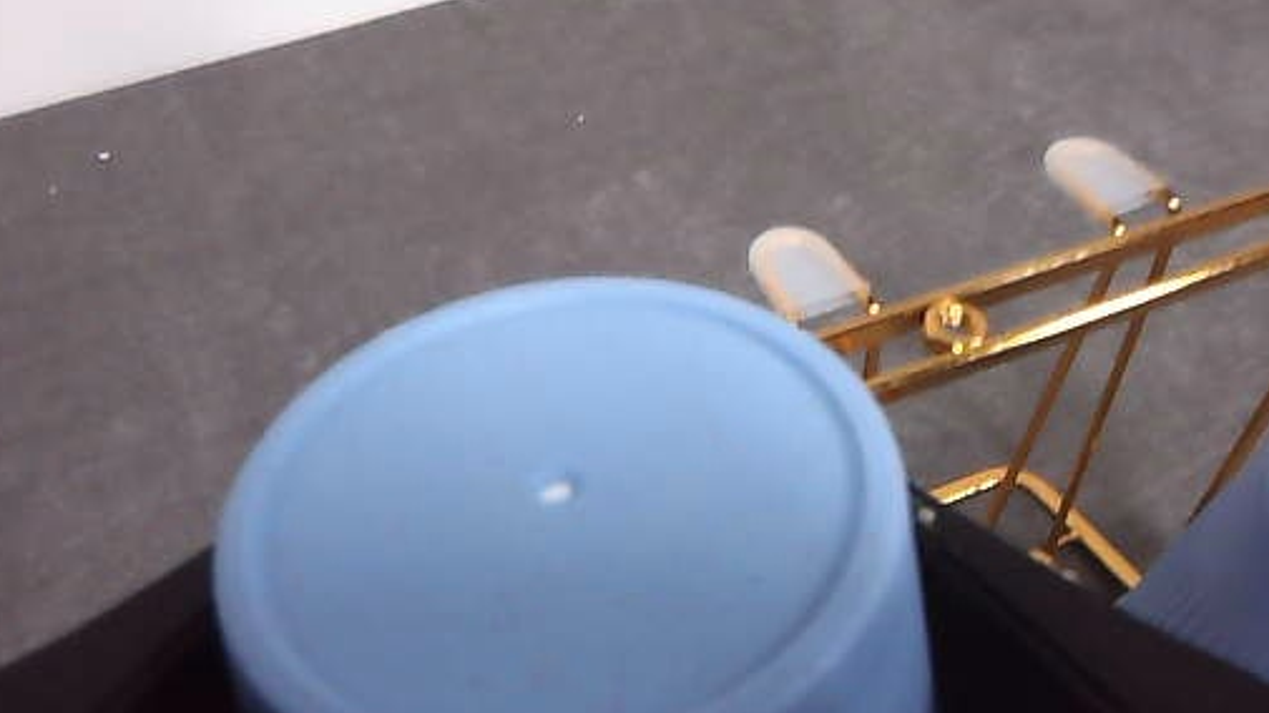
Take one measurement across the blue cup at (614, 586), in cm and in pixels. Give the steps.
True size ~ 5.6 cm
Edge pixels: (217, 586), (918, 586)
Apparent size = 918 - 217 = 701 px
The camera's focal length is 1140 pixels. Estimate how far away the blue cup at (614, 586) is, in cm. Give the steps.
Distance from the camera = focal length * true size / apparent size = 1140 * 5.6 / 701 = 9.1 cm
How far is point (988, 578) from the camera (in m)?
0.104
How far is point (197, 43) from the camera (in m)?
0.580
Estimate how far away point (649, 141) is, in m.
0.544
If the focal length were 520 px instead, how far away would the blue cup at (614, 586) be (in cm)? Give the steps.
Distance from the camera = focal length * true size / apparent size = 520 * 5.6 / 701 = 4.2 cm
